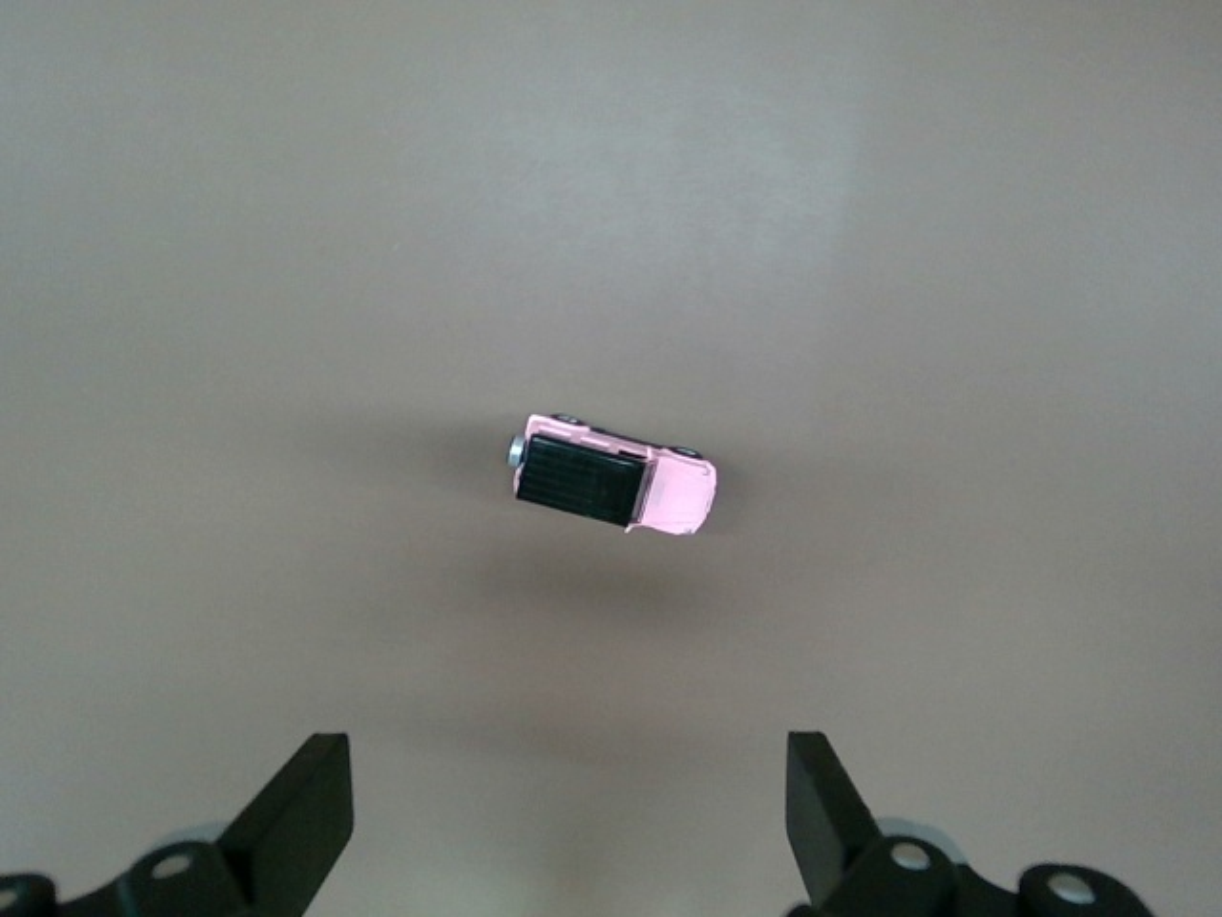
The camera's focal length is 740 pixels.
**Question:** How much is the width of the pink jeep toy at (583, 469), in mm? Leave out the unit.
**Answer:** 52

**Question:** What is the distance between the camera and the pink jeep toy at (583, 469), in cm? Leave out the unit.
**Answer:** 44.2

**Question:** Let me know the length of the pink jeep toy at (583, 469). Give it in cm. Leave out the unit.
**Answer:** 13.0

